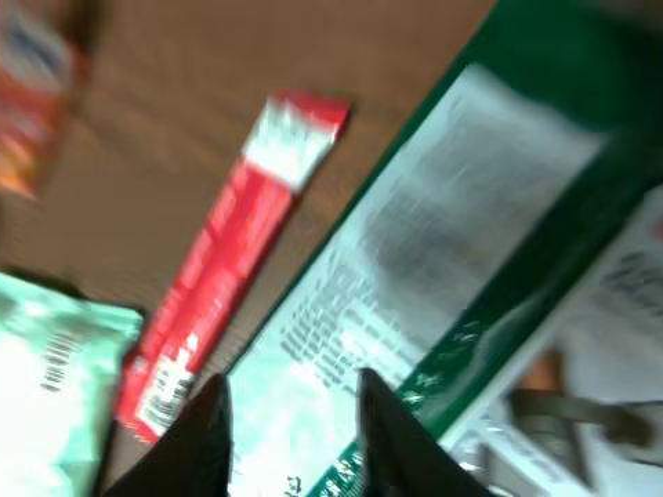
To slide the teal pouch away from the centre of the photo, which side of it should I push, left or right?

right

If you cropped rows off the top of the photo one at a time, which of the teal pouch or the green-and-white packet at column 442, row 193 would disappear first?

the green-and-white packet

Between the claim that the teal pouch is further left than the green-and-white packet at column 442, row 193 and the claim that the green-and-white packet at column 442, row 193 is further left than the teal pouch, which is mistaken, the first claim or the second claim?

the second claim

